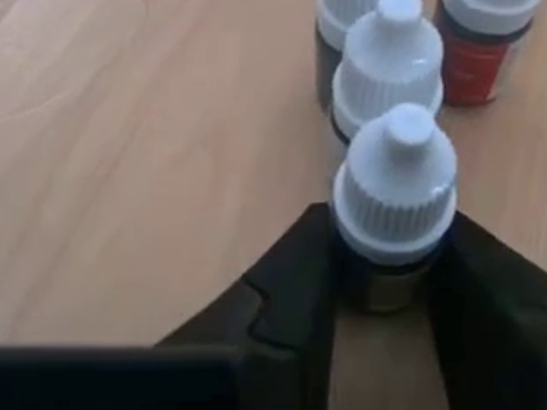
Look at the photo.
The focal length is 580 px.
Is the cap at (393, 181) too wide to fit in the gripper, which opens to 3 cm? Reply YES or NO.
NO.
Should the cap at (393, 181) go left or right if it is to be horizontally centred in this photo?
Left.
